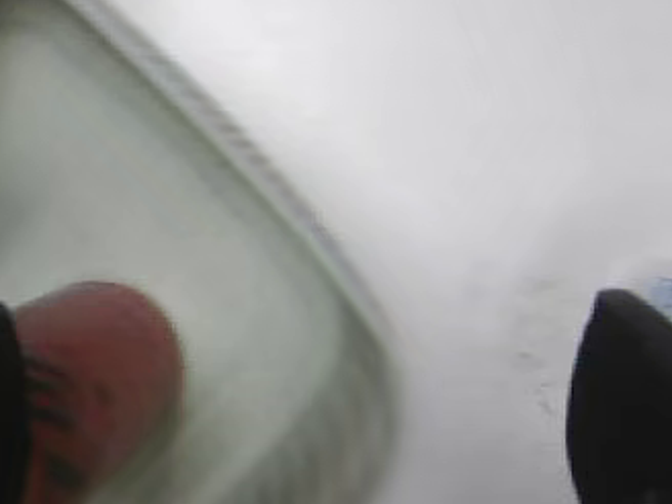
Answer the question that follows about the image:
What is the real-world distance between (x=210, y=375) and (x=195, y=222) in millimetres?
56

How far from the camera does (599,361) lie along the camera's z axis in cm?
11.6

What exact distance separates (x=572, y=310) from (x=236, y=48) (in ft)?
0.507

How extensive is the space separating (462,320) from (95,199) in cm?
14.0

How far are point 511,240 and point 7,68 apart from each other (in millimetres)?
192

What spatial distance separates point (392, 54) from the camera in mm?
363

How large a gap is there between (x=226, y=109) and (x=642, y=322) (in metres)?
0.268

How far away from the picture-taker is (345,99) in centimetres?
36.4

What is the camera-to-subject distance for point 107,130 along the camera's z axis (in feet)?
1.196

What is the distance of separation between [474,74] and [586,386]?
25.6 cm

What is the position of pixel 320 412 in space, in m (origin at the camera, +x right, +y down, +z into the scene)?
(-0.006, 0.058, 0.368)

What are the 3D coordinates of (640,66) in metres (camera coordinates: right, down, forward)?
(0.110, -0.067, 0.363)

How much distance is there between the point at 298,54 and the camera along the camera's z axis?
1.194 feet

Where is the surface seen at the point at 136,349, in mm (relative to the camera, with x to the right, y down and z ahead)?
(-64, 31, 326)

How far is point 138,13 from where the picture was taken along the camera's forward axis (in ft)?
1.194

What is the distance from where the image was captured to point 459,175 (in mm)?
365

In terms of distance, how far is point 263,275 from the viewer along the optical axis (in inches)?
14.34

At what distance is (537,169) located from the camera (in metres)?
0.365
